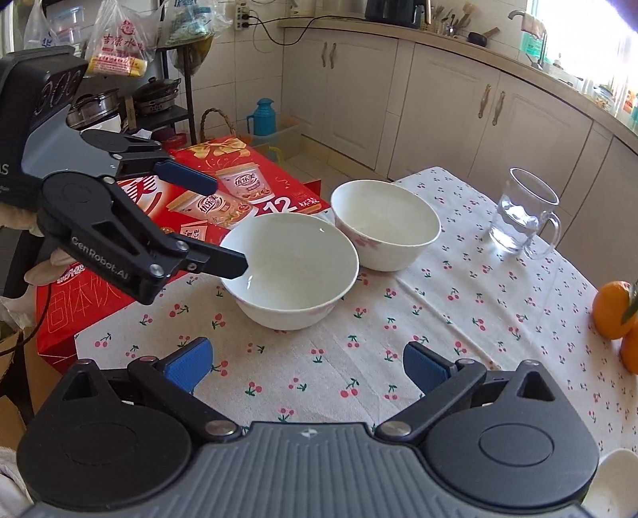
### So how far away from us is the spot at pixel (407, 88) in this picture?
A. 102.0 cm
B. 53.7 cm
A

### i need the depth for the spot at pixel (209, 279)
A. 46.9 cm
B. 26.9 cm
B

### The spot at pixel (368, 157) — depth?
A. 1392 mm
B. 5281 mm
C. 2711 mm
A

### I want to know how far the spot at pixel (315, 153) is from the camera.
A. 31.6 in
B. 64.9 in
B

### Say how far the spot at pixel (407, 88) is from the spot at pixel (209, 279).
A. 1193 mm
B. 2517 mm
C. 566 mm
A

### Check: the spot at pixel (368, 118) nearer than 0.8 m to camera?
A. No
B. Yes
A

